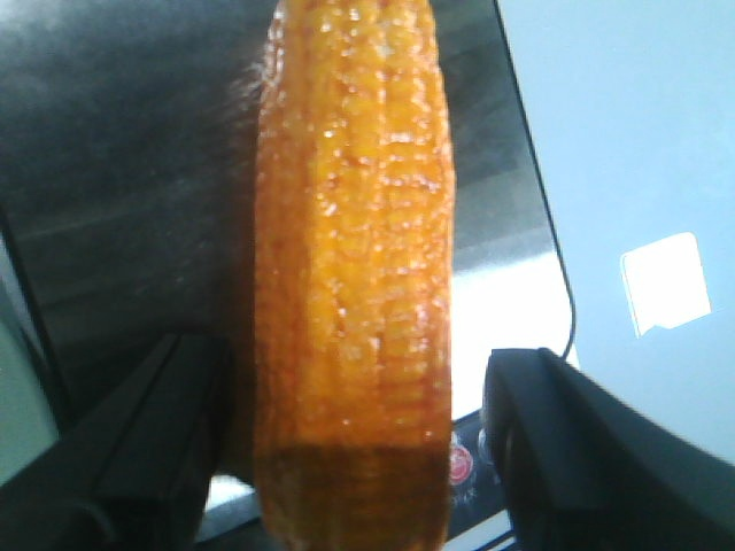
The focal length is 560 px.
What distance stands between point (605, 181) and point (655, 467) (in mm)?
173

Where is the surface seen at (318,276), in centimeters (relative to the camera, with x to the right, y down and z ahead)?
(-0.9, 0.5, 10.0)

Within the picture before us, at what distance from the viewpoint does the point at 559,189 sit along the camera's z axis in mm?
216

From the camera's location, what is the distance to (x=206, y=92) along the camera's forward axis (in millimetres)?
131

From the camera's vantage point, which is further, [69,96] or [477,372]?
[477,372]

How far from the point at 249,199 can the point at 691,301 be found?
20.0cm

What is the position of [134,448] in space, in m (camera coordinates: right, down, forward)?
(-0.032, 0.028, 0.079)

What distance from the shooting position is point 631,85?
229 millimetres

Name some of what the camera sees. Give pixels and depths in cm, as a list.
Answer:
- corn [355, 263]: 10.0 cm

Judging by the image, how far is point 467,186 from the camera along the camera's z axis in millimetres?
157

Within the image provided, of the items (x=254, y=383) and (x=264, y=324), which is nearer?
(x=264, y=324)

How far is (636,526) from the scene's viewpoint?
0.234 feet

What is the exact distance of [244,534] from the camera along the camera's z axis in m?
0.135

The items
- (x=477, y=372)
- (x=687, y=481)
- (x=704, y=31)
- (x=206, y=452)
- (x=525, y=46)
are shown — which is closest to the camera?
(x=687, y=481)

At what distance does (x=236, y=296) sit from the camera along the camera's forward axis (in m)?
0.133

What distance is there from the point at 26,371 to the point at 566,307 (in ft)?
0.467

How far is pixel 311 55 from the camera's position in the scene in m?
0.104

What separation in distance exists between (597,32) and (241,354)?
0.611 ft
